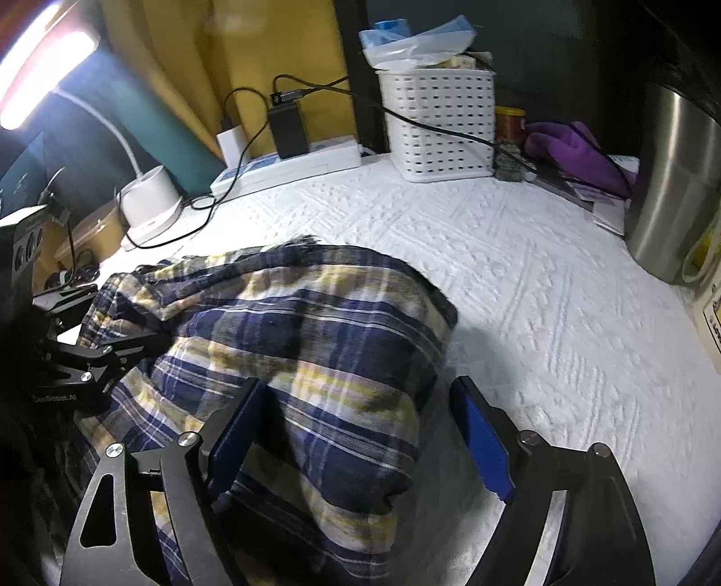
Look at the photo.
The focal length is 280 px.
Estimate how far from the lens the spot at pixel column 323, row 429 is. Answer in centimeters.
7.7 centimeters
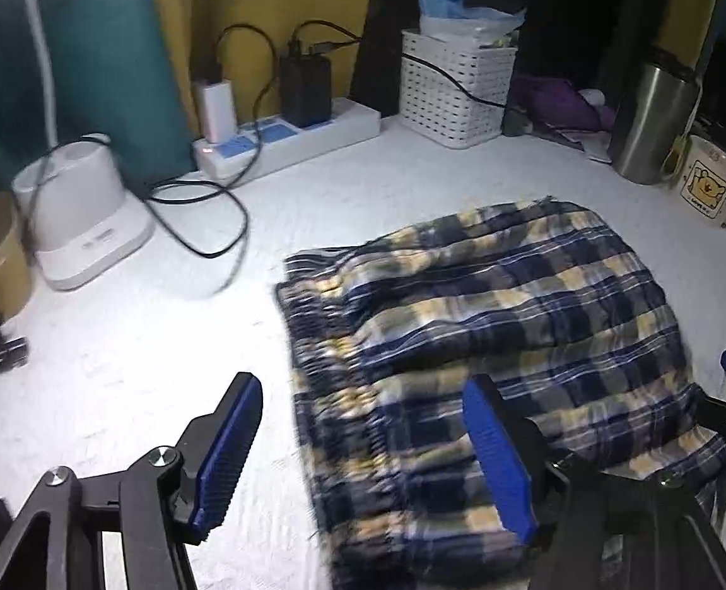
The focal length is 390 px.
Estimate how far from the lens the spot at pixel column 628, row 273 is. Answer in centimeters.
21.5 centimeters
